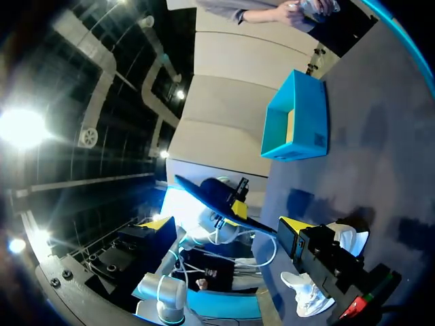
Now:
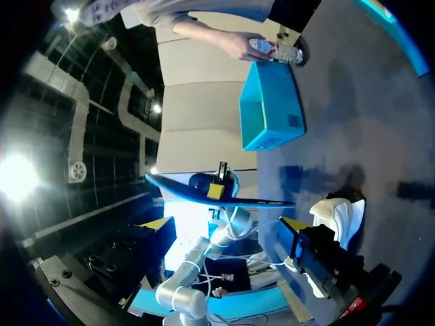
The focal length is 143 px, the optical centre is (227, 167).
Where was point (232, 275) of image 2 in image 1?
[215, 271]
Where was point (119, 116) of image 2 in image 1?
[141, 93]
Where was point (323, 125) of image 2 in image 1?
[347, 151]
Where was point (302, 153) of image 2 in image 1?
[319, 173]
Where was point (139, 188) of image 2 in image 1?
[145, 167]
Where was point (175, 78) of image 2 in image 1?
[206, 69]
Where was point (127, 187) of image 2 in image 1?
[133, 163]
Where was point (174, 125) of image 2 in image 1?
[195, 115]
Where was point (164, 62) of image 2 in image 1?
[199, 51]
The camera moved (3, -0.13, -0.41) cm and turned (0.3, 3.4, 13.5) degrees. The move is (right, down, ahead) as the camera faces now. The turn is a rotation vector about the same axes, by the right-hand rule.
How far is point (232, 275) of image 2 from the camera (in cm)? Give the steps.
Same point in image 1: (215, 271)
Lens distortion: too large to triangulate
Depth ≈ 115.3 cm
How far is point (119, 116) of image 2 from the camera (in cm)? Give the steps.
Same point in image 1: (141, 93)
Lens distortion: too large to triangulate
Depth ≈ 345.9 cm
